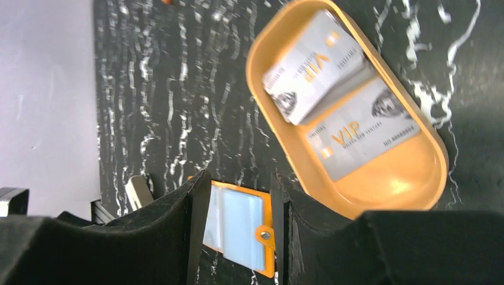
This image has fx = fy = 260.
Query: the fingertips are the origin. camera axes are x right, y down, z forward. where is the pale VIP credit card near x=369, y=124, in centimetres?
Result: (10.6, -3.5, 6.6)
